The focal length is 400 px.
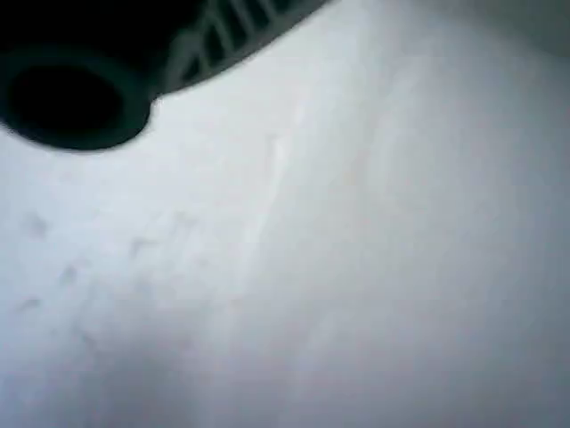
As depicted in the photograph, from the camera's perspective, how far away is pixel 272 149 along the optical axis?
0.640ft

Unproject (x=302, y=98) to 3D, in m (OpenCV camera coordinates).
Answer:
(0.004, -0.055, 0.191)

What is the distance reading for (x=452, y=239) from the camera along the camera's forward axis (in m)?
0.215

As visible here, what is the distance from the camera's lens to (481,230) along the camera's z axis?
0.216 m

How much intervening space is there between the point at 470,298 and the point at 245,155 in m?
0.146

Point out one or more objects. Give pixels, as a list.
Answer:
- black sleeve (76, 107)

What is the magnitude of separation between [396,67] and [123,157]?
13.6cm

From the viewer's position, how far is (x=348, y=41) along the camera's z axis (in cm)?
18.7

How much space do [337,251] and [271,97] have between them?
84 millimetres

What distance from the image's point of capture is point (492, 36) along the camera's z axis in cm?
19.3

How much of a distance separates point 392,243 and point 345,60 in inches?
3.75

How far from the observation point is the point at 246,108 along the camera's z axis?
18.9cm

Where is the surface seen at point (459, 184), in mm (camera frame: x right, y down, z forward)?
(85, -16, 209)

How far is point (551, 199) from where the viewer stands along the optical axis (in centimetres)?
21.6

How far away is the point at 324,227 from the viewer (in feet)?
0.679
